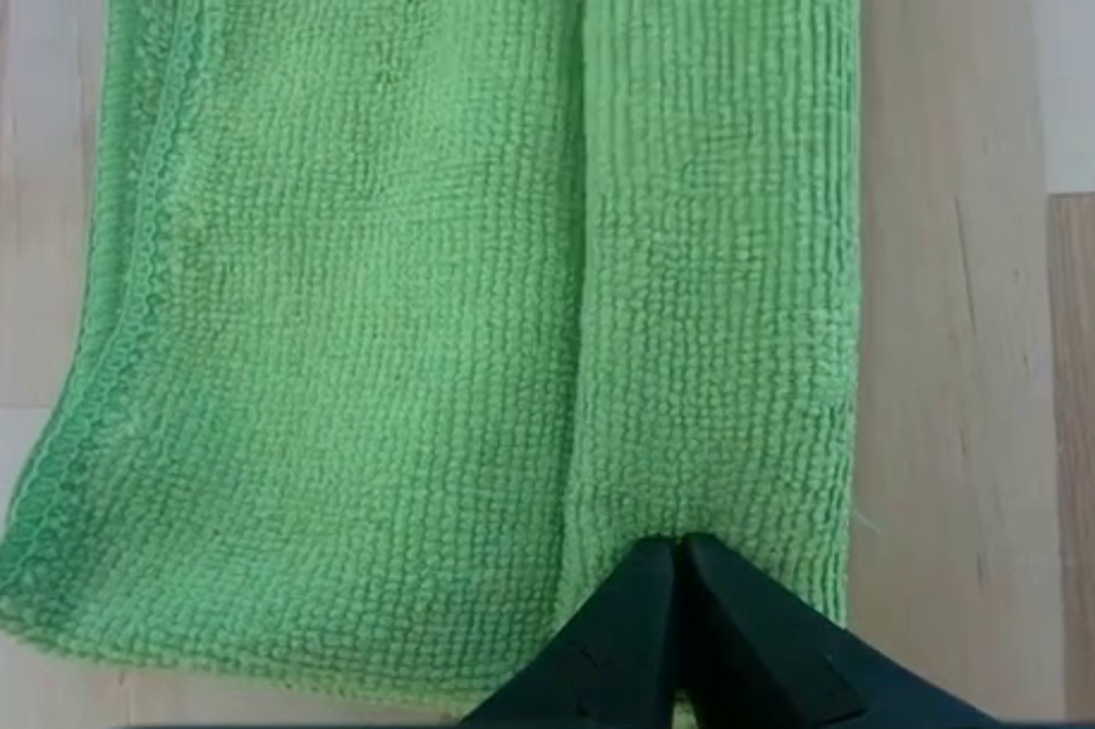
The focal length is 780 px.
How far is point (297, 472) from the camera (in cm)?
11.8
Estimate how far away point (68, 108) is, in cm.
13.0
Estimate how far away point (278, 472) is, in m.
0.12
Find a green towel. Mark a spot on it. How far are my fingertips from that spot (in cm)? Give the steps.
Where the fingertips would meet: at (672, 573), depth ≈ 11.0 cm
Green towel: at (467, 342), depth ≈ 11.5 cm
Forward = object depth − fingertip depth = 11.5 − 11.0 = 0.5 cm
Right of the fingertips ≈ -3.0 cm
Down from the fingertips ≈ -3.3 cm
Distance = √(forward² + right² + down²) = √(0.5² + (-3.0)² + (-3.3)²) = 4.5 cm
